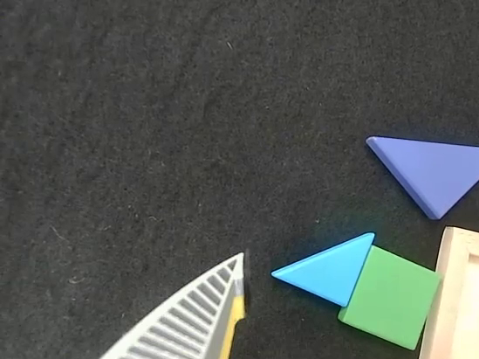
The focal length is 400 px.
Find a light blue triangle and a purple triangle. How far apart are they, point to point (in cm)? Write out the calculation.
Light blue triangle: at (327, 266), depth ≈ 16.4 cm
Purple triangle: at (436, 170), depth ≈ 17.4 cm
Offset in the image plane ≈ 6.4 cm
Depth offset = 17.4 - 16.4 = 1.0 cm
Total distance = √(offset in the image plane² + depth offset²) = √(6.4² + 1.0²) = 6.5 cm
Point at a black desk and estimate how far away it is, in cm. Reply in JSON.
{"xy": [132, 105], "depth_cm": 16.3}
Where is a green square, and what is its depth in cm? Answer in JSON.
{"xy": [392, 296], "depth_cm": 16.7}
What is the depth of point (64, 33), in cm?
16.0
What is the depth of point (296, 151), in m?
0.173
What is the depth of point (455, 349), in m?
0.178
